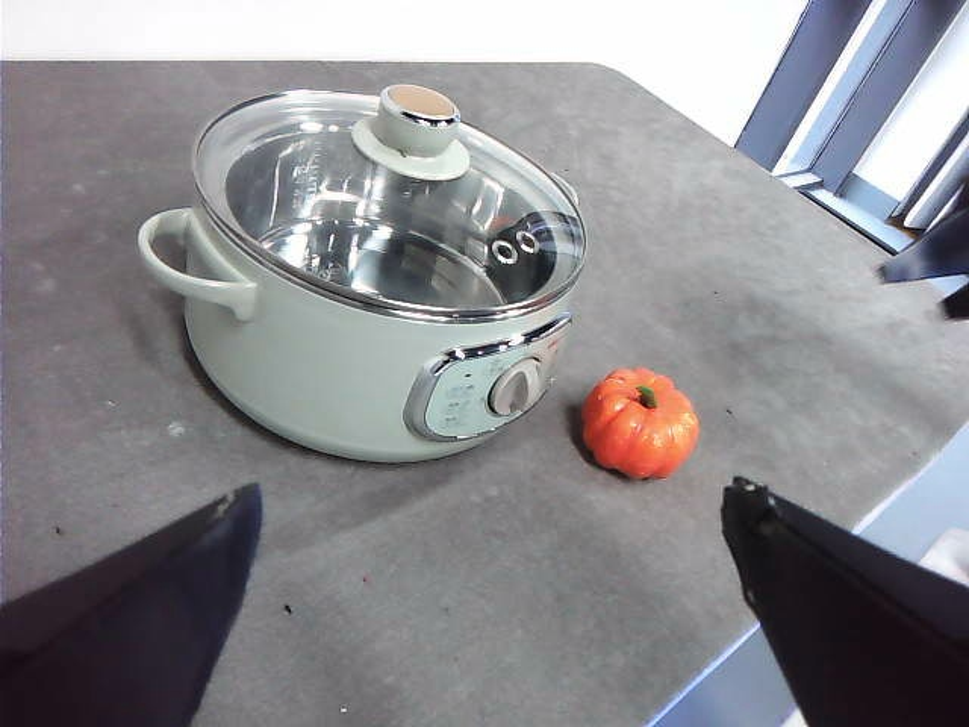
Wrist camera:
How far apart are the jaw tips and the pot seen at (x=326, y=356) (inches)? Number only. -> 9.7
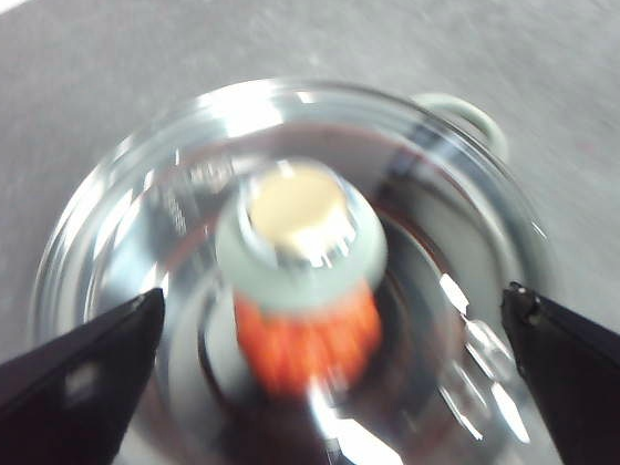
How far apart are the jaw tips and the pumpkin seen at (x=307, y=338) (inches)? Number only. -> 5.4
